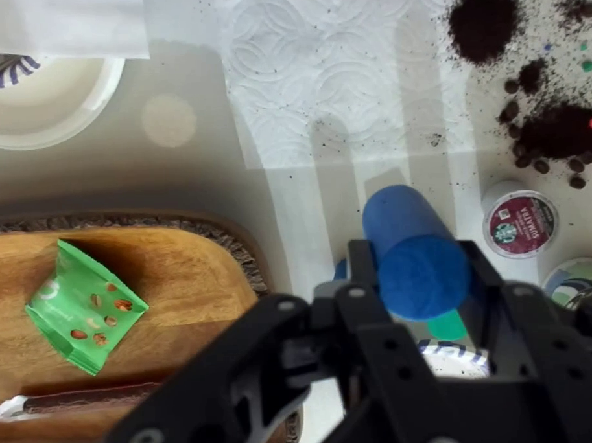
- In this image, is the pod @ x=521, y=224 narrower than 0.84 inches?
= no
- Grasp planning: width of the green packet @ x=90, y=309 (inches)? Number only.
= 3.1
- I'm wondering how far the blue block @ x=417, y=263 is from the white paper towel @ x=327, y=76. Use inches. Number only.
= 8.8
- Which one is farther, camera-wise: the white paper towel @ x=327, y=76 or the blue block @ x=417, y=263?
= white paper towel
